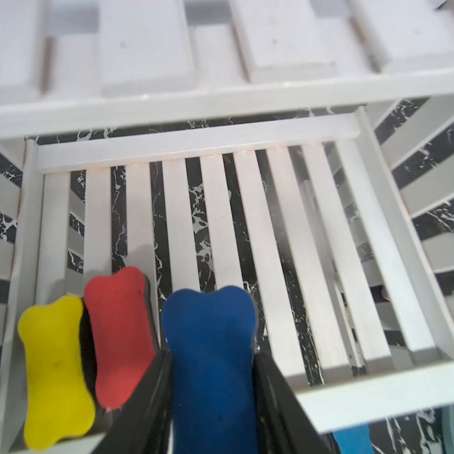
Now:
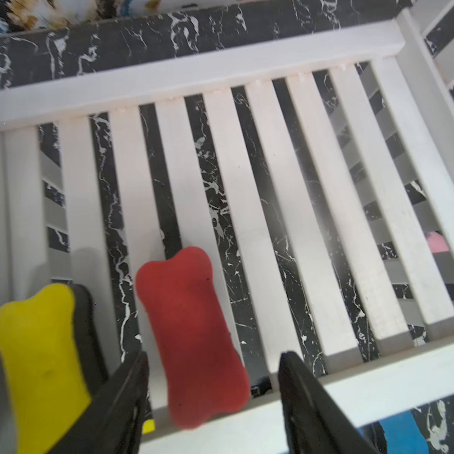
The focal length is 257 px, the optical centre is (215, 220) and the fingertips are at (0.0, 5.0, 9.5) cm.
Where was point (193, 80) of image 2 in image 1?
[193, 148]
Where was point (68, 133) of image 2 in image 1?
[93, 179]
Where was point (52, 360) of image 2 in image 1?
[61, 354]
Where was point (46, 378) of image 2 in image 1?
[55, 367]
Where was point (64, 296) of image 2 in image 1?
[75, 306]
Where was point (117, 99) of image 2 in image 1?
[133, 157]
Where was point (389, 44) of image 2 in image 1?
[349, 131]
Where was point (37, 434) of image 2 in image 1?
[42, 412]
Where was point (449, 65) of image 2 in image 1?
[390, 152]
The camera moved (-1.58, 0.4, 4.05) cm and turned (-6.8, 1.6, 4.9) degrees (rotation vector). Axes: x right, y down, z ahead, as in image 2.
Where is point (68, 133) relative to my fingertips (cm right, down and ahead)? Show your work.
In image 1: (93, 179)
Lens distortion: small, but non-square pixels can throw off triangulation
Estimated depth ≈ 15.7 cm
Right of the camera ≈ -9.0 cm
Down from the camera ≈ -5.0 cm
Offset = (right, down, depth) - fingertips = (-9.0, -5.0, 15.7) - (0.0, 5.0, 9.5) = (-9.0, -10.0, 6.2) cm
If I closed now, would that point be between the fingertips? no
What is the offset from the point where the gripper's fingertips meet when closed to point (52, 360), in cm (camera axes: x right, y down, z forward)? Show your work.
In image 1: (61, 354)
Lens distortion: small
Corrected for the turn = (61, 354) rotated by (6.8, -1.6, -4.9) degrees = (70, 331)
Disparity in y = 331 - 360 = -29 px
Pixels from centre = 331 - 220 = 111 px
Depth = (focal length · move down - pixels from centre · move ahead) / disparity = (257 · 0.4 - 111 · 4.05) / (-29) = (102.8 - 449.55) / (-29) = -346.75 / (-29) = 12.0 cm
Right of the camera ≈ -7.6 cm
Down from the camera ≈ 6.1 cm
Offset = (right, down, depth) - fingertips = (-7.6, 6.1, 12.0) - (0.0, 5.0, 9.5) = (-7.6, 1.1, 2.5) cm
If I closed now, would that point be between the fingertips? no
